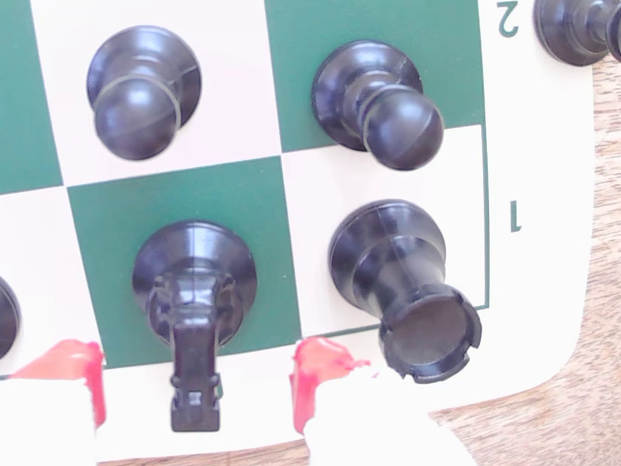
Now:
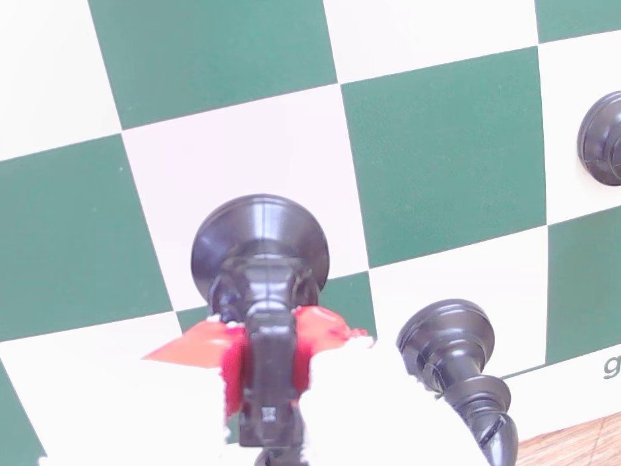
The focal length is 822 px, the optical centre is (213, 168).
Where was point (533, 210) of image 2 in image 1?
[47, 166]
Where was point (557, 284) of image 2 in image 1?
[99, 262]
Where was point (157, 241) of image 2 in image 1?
out of view
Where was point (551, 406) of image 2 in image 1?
[136, 422]
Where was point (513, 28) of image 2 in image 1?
out of view
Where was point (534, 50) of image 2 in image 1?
out of view
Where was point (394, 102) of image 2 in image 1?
out of view
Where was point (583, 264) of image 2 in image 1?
[129, 241]
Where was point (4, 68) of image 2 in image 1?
out of view
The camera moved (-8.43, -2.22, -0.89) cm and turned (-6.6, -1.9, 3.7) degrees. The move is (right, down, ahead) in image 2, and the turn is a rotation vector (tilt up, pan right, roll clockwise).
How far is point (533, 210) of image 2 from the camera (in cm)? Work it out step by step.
Same point in image 1: (47, 166)
Lens distortion: too large to triangulate
Depth by eye ≈ 14.4 cm
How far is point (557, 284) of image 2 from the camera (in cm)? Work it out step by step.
Same point in image 1: (99, 262)
Lens distortion: too large to triangulate
Depth by eye ≈ 15.1 cm
